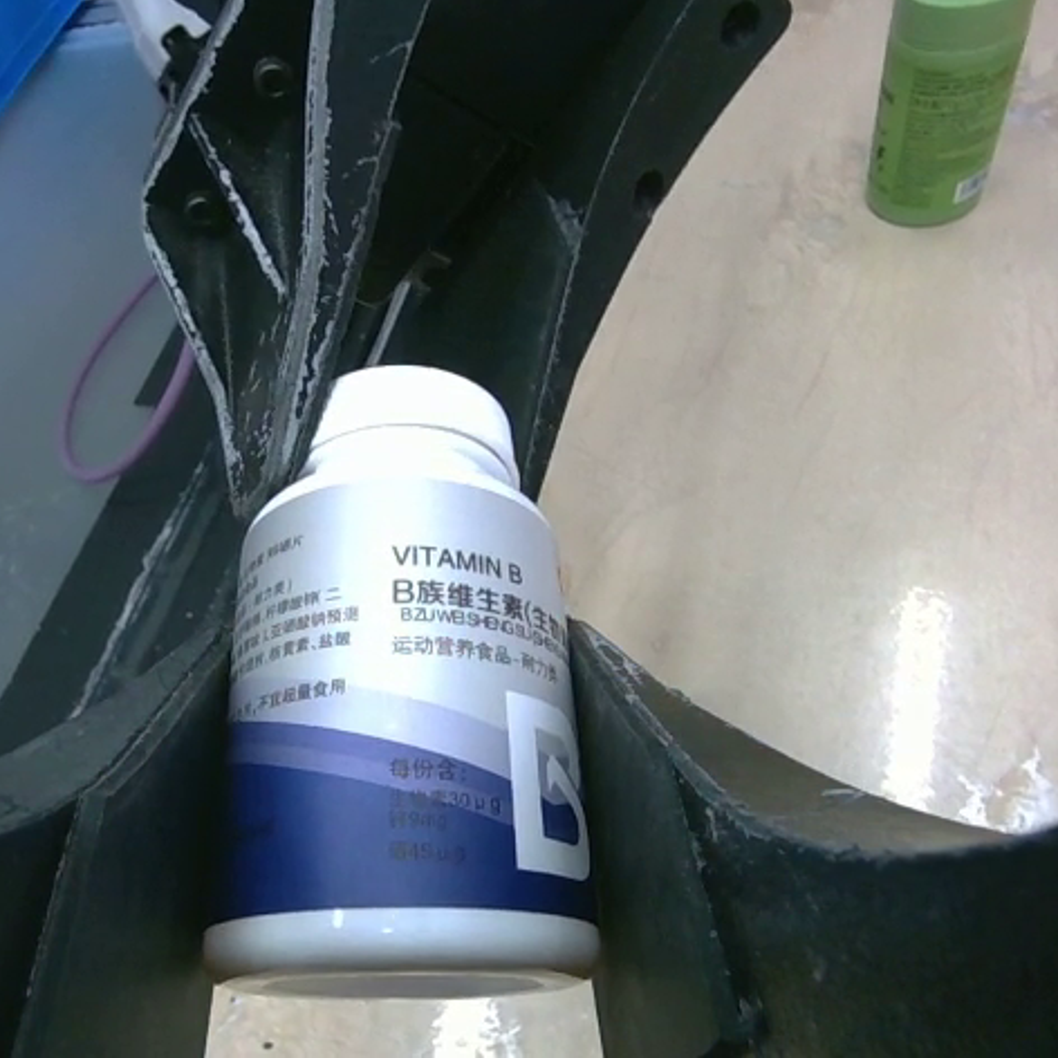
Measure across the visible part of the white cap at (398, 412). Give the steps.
Physical span ≈ 2.9 cm
Opposite edges: (330, 399), (508, 434)
Apparent span = √((508 - 330)² + (434 - 399)²) = 181 px
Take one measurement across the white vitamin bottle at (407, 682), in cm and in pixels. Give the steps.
Physical span ≈ 4.5 cm
Opposite edges: (234, 682), (570, 682)
Apparent span = 570 - 234 = 336 px
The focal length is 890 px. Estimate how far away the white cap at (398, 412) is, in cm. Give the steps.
Depth = focal length · physical span / apparent span = 890 · 2.9 / 181 = 14.3 cm
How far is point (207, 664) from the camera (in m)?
0.119
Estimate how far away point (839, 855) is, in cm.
5.6
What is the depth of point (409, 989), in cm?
11.0
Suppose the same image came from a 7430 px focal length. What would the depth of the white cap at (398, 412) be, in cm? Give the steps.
Depth = focal length · physical span / apparent span = 7430 · 2.9 / 181 = 119.0 cm
